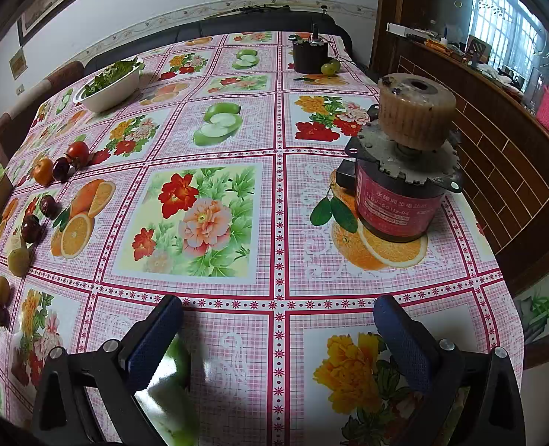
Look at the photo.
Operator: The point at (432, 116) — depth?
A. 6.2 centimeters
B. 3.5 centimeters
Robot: A. 6.2 centimeters
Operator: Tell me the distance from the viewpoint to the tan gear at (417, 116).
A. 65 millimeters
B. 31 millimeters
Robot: A. 65 millimeters
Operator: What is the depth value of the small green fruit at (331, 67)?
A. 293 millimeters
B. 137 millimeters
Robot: A. 293 millimeters
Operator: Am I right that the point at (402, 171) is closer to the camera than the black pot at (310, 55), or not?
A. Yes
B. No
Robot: A. Yes
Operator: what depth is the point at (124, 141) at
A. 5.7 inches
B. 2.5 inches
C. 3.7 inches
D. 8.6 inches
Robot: D. 8.6 inches
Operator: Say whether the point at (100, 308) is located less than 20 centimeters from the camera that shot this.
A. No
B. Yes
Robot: B. Yes
